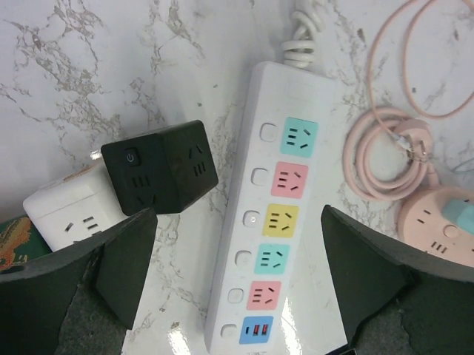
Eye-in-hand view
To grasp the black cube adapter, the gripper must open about 8cm.
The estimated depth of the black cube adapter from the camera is 20cm.
